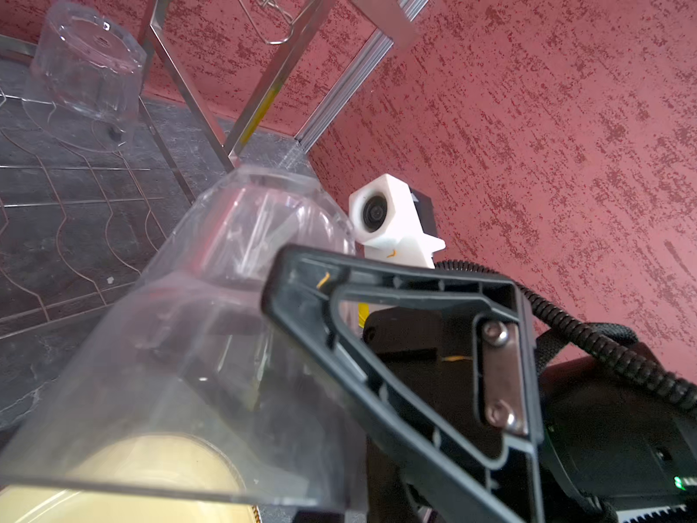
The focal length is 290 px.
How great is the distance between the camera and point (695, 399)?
0.356 ft

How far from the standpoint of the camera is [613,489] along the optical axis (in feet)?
0.405

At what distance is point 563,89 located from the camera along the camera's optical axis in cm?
47.9

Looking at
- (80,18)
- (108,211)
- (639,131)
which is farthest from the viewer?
(639,131)

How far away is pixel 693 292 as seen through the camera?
0.422 m

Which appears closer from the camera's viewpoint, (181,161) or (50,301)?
(50,301)

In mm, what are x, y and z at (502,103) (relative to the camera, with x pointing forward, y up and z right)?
(529, 269, 282)

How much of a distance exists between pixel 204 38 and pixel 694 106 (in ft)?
2.365

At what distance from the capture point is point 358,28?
59.0 centimetres

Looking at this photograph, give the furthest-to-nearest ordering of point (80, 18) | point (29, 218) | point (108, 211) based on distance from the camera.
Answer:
point (108, 211), point (29, 218), point (80, 18)

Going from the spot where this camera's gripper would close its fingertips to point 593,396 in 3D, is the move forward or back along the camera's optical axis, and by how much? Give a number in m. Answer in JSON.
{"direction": "forward", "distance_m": 0.035}

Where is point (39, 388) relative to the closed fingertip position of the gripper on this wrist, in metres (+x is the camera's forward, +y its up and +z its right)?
(0.141, -0.042, -0.242)

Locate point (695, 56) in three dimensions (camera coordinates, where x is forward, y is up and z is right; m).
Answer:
(0.394, 0.265, 0.480)

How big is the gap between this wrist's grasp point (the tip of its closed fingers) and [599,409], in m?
0.114

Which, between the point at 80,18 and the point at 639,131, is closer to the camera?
the point at 80,18

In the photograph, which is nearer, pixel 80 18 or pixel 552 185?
pixel 80 18

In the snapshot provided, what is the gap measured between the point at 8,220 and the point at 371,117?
1.999 ft

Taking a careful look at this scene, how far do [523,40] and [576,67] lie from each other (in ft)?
0.321

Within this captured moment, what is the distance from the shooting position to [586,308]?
1.626 feet

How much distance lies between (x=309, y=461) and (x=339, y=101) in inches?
29.50

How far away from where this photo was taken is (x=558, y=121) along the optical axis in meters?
0.486

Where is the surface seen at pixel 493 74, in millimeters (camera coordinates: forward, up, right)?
(532, 321, 266)

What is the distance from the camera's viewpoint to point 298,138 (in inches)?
30.15

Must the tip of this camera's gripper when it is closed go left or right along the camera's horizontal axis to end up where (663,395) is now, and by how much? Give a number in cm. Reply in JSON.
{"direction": "right", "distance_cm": 12.4}

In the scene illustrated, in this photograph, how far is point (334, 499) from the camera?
0.205 ft

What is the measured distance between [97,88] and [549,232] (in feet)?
2.082

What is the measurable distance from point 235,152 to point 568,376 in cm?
29.8
